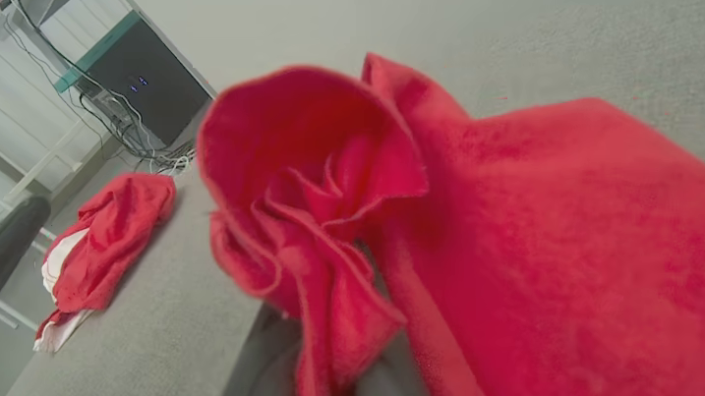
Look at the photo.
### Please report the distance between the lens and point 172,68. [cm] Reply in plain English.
Looking through the camera, point 172,68 is about 219.8 cm away.

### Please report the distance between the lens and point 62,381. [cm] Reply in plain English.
Looking through the camera, point 62,381 is about 35.6 cm away.

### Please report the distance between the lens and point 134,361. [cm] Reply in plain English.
Looking through the camera, point 134,361 is about 30.4 cm away.

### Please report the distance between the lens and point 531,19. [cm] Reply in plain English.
Looking through the camera, point 531,19 is about 32.9 cm away.

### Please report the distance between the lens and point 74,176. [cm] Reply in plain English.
Looking through the camera, point 74,176 is about 281.0 cm away.

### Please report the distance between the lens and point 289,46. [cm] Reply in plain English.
Looking through the camera, point 289,46 is about 92.2 cm away.

